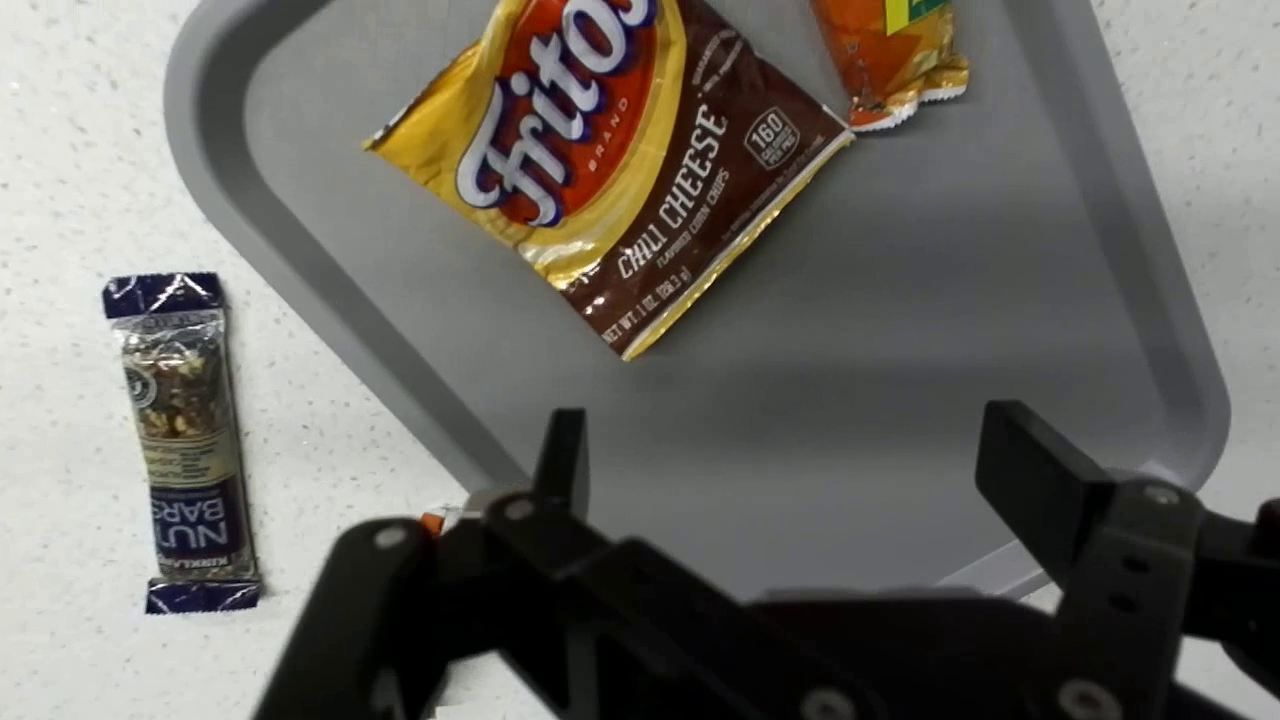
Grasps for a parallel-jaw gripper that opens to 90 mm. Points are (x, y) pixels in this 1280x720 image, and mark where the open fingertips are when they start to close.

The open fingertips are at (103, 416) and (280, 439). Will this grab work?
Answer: Yes

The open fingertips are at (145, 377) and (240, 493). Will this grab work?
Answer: No

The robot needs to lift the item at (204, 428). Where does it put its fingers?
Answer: [[135, 449], [262, 454]]

